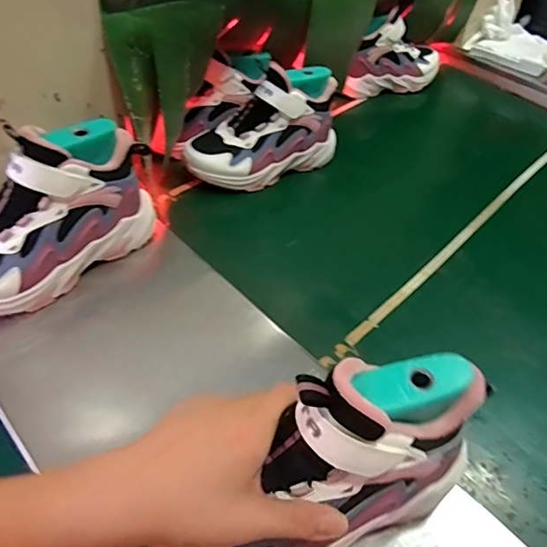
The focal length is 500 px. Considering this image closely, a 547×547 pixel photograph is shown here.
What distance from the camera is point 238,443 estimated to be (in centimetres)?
30.1

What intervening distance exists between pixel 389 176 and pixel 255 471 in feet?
2.673

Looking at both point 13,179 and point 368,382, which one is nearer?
point 368,382

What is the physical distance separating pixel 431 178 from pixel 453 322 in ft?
2.180

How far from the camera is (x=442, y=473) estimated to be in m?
0.348

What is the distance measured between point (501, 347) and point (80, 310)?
1.484 ft

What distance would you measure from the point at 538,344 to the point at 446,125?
70.6cm

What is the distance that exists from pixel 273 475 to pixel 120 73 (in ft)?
1.359

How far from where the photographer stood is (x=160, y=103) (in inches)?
22.61

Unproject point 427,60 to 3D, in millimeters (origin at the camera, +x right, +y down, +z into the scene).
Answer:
(287, -397, 924)

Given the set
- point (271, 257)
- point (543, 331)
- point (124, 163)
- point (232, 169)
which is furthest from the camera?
point (271, 257)

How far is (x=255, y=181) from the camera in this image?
0.676 m

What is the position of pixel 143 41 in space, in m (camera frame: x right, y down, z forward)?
(-0.134, -0.240, 0.512)

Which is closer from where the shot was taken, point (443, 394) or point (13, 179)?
point (443, 394)

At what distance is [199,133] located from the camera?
2.237 ft

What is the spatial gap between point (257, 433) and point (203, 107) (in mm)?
523

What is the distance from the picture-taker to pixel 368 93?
89.3 centimetres

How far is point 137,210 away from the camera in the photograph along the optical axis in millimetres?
538

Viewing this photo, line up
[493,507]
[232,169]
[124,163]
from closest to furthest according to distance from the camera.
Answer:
1. [493,507]
2. [124,163]
3. [232,169]

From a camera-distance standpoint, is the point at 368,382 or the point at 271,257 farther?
the point at 271,257

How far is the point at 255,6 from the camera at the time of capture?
1.984 feet

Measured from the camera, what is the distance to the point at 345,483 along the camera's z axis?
30.9cm

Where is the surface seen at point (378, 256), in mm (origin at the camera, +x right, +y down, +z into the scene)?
(179, -29, 858)
